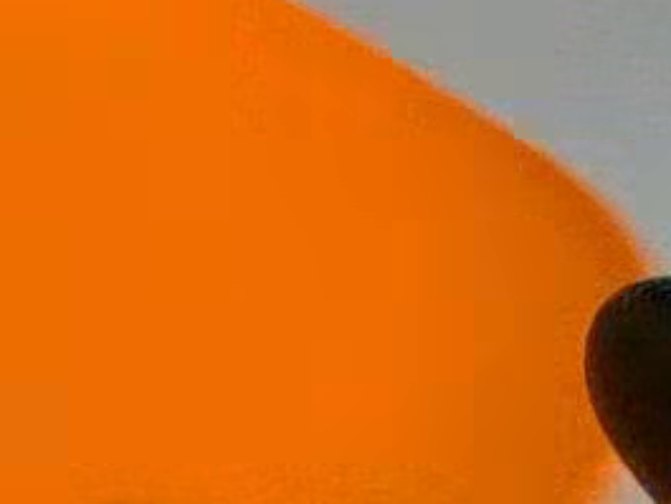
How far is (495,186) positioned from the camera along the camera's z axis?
0.25 meters

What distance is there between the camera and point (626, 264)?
0.779 ft

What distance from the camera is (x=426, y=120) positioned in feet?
0.86

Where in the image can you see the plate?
(54, 289)

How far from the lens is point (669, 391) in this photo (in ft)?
0.31
